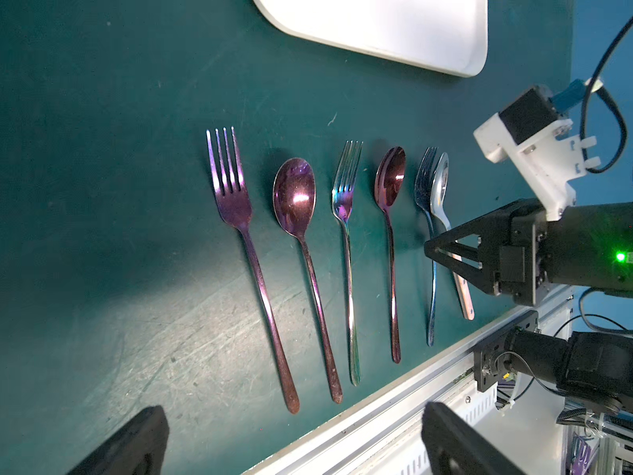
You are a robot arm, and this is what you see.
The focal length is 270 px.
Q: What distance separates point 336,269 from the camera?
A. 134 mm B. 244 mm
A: B. 244 mm
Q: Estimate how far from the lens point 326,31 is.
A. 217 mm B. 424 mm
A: A. 217 mm
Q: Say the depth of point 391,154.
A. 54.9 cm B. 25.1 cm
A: B. 25.1 cm
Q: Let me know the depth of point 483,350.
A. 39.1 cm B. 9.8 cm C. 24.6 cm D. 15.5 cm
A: A. 39.1 cm
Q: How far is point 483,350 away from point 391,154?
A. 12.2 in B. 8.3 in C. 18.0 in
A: A. 12.2 in
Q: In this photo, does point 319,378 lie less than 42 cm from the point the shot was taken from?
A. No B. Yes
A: B. Yes
